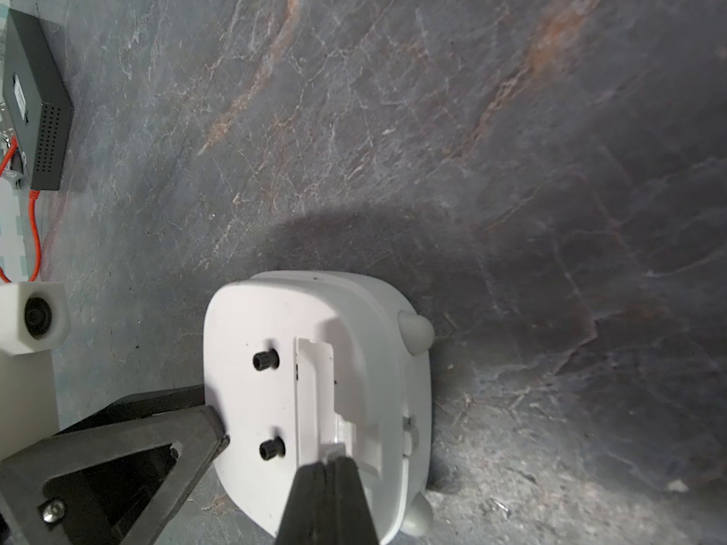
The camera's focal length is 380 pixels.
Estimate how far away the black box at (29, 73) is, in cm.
39.1
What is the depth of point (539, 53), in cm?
10.8
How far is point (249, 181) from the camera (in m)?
0.199
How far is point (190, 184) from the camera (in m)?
0.237
